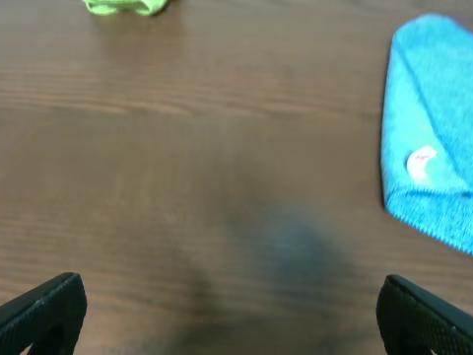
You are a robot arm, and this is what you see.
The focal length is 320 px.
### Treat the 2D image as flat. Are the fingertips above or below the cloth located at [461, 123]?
below

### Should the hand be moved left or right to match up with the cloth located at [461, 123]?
right

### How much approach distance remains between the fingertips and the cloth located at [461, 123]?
approx. 8.7 inches

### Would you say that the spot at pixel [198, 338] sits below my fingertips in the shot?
yes

